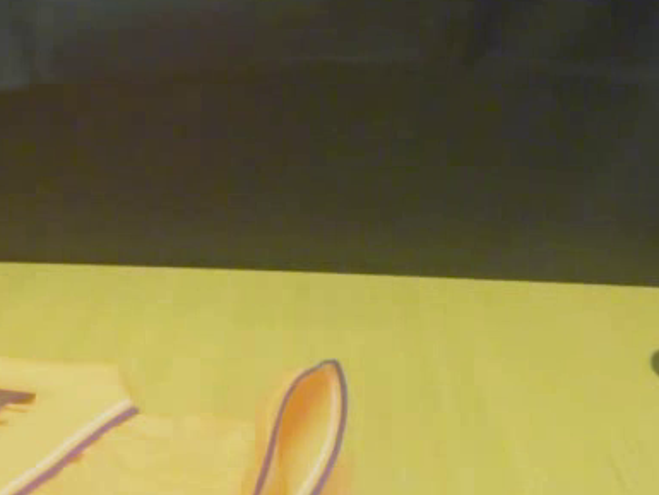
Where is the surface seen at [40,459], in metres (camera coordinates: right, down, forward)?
(-0.136, 0.114, 0.216)

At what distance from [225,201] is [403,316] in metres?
0.17

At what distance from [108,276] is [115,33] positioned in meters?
0.23

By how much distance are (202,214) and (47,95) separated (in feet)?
0.58

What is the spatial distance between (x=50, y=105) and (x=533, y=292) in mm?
438

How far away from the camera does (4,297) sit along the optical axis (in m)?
0.38

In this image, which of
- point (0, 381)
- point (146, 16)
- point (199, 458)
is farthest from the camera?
point (146, 16)

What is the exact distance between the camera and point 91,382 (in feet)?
0.93

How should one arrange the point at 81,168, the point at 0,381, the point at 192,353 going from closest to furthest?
the point at 0,381
the point at 192,353
the point at 81,168

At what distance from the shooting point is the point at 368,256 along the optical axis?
45.4 centimetres

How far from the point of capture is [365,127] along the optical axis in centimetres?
41.2

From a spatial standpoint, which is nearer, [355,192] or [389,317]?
[389,317]

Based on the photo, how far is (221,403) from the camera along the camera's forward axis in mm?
286

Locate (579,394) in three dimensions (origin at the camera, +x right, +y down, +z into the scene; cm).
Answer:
(15.9, 9.7, 30.4)

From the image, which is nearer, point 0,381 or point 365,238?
point 0,381

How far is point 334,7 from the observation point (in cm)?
37.5

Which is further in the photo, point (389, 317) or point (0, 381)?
point (389, 317)

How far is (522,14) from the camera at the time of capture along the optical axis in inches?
14.55

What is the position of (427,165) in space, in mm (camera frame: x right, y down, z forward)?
(78, -73, 423)

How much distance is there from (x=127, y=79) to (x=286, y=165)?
14.9 centimetres

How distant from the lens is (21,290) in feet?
1.31

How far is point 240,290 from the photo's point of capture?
42.0 cm

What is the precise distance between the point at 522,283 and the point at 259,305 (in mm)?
228
